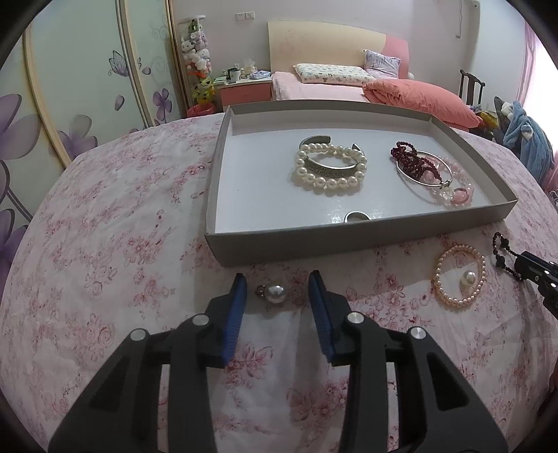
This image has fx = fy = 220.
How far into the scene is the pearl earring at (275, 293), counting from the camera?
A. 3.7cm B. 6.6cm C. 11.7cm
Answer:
C.
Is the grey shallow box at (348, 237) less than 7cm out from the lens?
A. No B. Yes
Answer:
A.
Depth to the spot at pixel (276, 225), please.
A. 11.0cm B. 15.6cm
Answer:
B.
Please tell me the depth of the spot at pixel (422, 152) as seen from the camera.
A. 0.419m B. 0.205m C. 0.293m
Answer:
B.
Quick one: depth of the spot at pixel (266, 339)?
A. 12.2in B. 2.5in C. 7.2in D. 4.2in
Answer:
D.
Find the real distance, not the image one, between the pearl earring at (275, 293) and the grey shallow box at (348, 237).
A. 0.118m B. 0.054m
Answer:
B.
